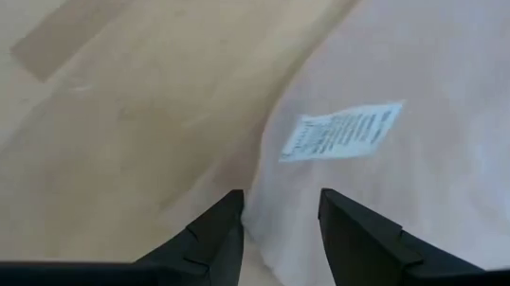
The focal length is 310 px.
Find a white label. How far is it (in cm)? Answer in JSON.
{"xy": [341, 134], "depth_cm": 13.9}
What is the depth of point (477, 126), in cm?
15.9
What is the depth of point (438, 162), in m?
0.15
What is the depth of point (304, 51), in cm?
13.2
